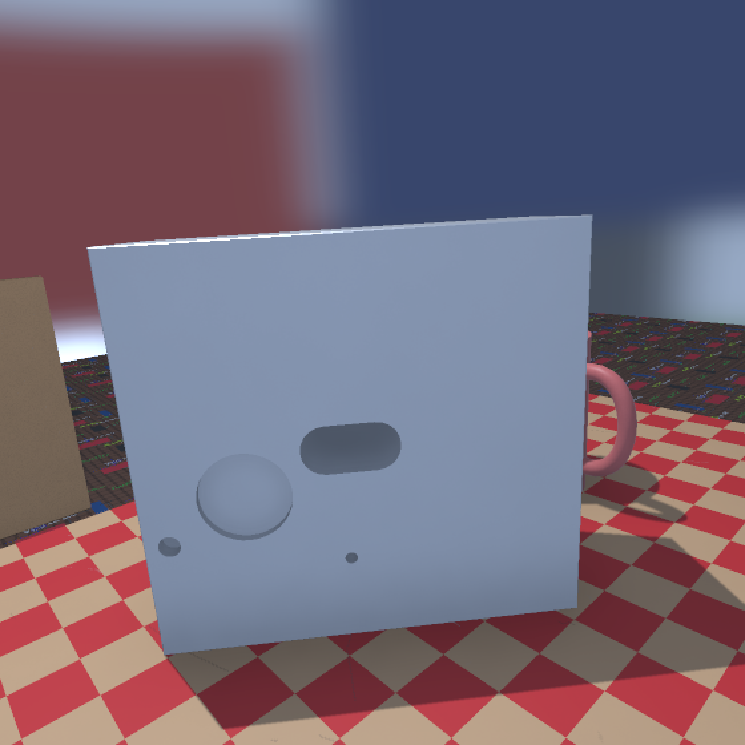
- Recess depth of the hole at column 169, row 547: 0.007 m
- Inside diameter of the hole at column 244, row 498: 0.038 m
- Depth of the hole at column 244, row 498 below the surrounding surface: 0.004 m
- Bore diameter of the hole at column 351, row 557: 0.005 m
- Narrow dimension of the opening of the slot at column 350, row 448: 0.021 m
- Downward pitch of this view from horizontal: 15 degrees
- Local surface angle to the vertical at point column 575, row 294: 0 degrees
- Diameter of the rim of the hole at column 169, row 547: 0.009 m
